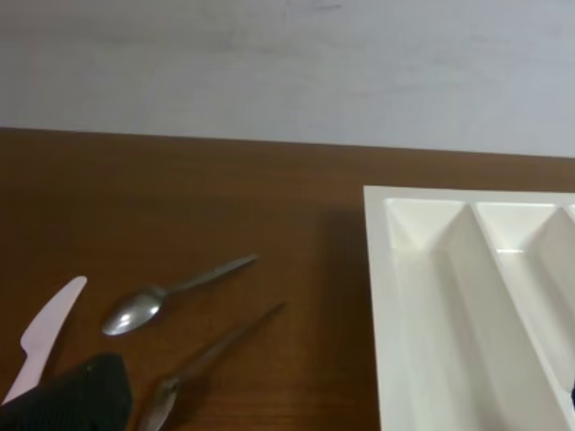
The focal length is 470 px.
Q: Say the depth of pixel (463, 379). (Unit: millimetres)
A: The camera is 301 millimetres from pixel (463, 379).
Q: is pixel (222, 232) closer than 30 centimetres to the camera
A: nope
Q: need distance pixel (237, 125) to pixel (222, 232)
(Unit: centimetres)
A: That's roughly 21.5 centimetres.
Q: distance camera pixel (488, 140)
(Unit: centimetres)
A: Close to 58.0 centimetres.
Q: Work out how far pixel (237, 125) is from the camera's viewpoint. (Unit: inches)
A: Roughly 24.3 inches from the viewpoint.
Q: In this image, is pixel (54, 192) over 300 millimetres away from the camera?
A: yep
